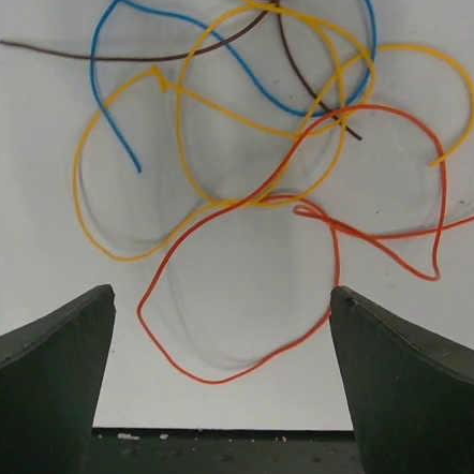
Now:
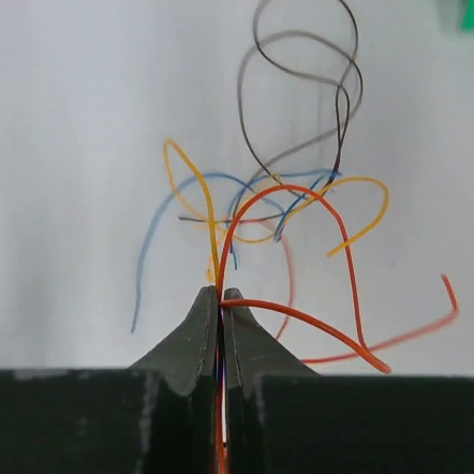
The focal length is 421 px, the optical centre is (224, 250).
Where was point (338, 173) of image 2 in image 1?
out of view
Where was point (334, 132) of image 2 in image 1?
out of view
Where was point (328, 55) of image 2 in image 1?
out of view
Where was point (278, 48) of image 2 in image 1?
out of view
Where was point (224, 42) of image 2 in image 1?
out of view
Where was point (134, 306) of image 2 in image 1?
out of view
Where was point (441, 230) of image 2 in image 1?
[461, 27]
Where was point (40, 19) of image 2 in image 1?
out of view
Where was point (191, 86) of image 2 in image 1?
out of view
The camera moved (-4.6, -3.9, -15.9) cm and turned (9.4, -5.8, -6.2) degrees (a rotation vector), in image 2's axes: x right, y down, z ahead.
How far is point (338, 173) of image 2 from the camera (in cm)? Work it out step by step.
In image 1: out of view, so can't triangulate
Depth ≈ 36.2 cm
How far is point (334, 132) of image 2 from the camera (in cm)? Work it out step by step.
In image 1: out of view, so can't triangulate
Depth ≈ 35.9 cm
